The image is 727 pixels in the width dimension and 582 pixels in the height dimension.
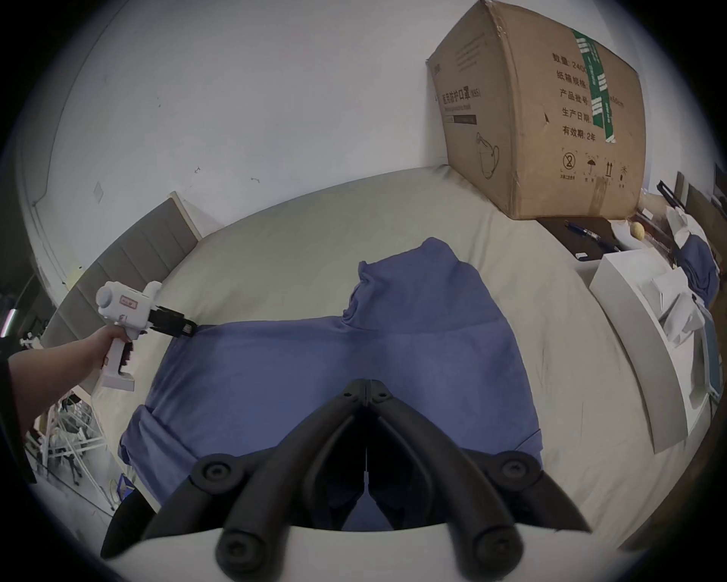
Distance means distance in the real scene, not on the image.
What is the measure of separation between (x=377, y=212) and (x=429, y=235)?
0.196 m

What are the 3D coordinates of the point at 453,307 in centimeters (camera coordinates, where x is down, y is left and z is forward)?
(2.0, -11.1, 25.0)

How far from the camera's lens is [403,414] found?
0.074m

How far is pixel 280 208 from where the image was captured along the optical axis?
0.876 metres

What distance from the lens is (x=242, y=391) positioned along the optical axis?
0.232 metres

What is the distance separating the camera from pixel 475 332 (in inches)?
8.57

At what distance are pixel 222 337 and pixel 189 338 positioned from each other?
12.0cm

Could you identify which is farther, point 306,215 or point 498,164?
point 306,215

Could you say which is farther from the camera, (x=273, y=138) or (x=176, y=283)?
(x=273, y=138)

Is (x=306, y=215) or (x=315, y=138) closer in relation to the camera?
(x=306, y=215)

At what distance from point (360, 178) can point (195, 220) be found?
3.554 ft

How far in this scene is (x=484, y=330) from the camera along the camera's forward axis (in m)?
0.215

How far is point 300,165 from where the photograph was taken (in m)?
0.872

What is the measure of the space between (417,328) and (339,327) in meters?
0.100

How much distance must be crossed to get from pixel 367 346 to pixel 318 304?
12.5 cm

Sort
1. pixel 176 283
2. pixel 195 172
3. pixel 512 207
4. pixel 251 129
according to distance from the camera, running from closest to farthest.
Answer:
1. pixel 512 207
2. pixel 176 283
3. pixel 251 129
4. pixel 195 172

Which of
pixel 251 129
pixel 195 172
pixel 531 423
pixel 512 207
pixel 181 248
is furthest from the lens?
pixel 181 248

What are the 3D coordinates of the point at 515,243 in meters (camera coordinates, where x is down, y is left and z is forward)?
(-0.087, -0.276, 0.321)

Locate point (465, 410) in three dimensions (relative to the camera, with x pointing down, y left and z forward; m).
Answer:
(0.109, -0.094, 0.164)

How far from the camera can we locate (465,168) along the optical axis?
23.84 inches

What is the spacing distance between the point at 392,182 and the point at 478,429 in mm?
789

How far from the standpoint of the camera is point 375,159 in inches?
33.26

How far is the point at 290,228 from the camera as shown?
62.2 cm
